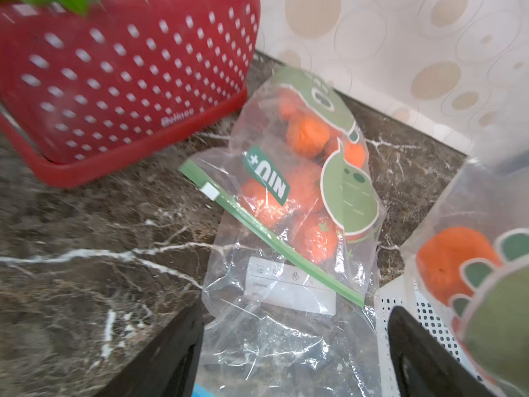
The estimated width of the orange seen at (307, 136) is 53 millimeters.
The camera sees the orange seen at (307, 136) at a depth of 296 millimeters.
